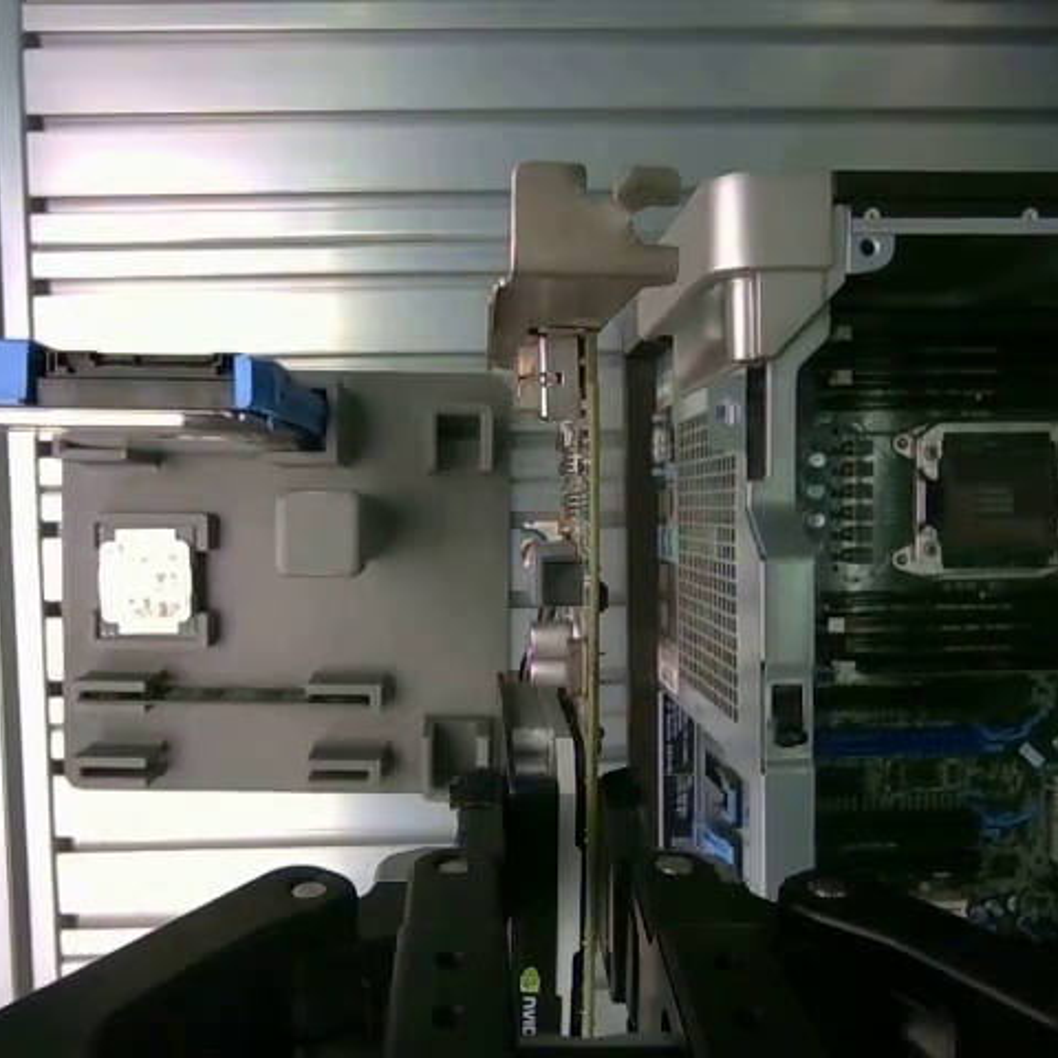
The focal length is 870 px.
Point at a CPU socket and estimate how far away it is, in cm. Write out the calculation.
Location: (999, 486)
Edges: (991, 424), (991, 576)
Size in pixels = 576 − 424 = 152 px
Actual size ≈ 7.4 cm
Distance from the camera = focal length × actual size / size in pixels = 870 × 7.4 / 152 = 42.4 cm
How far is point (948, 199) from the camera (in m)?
0.264
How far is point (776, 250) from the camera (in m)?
0.263
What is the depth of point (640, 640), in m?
0.419
